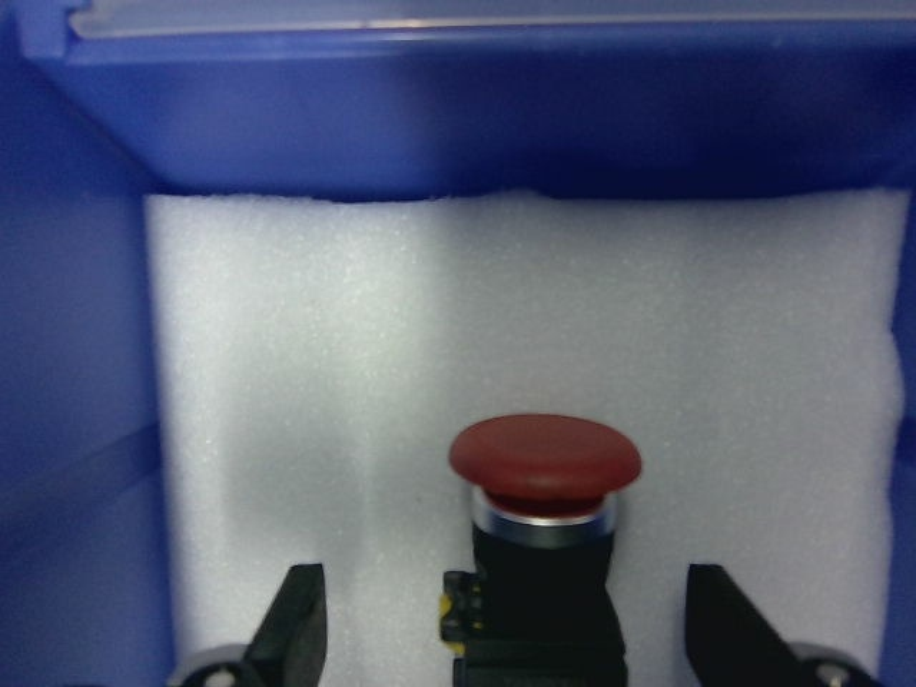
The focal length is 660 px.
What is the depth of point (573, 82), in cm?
12.1
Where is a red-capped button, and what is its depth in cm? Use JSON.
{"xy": [536, 464], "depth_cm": 12.6}
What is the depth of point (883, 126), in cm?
13.3
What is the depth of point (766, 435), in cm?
15.5
